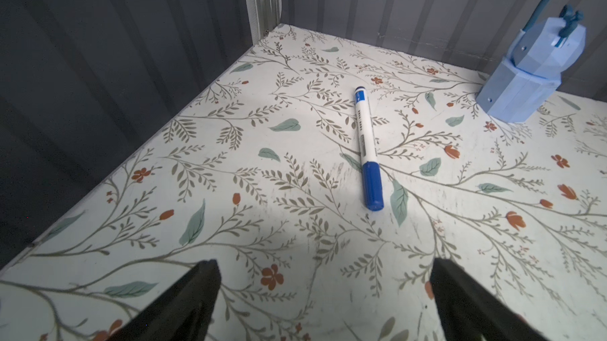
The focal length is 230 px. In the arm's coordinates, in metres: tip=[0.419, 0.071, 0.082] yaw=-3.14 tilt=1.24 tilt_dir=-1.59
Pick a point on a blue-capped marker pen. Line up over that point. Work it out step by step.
Blue-capped marker pen: pixel (372, 184)
Going straight down, the gripper lands at: (313, 306)
Offset right in the image ≈ 0.047 m
Offset up in the image ≈ 0.079 m
Image right, in the arm's axes = (cos(yaw), sin(yaw)) = (cos(-3.14), sin(-3.14)) = (-1.000, -0.002)
Image up, in the arm's axes = (-sin(yaw), cos(yaw)) = (0.002, -1.000)
Move = offset right × image right + offset up × image up = 0.047 × (-1.000, -0.002) + 0.079 × (0.002, -1.000) = (-0.047, -0.079) m
New position = tip + move = (0.419, 0.071) + (-0.047, -0.079) = (0.372, -0.008) m
Distance to move = √((-0.047)² + (-0.079)²) = 0.092 m
Lined up before moving (within 0.02 m)? 0.092 ≥ 0.02, so no
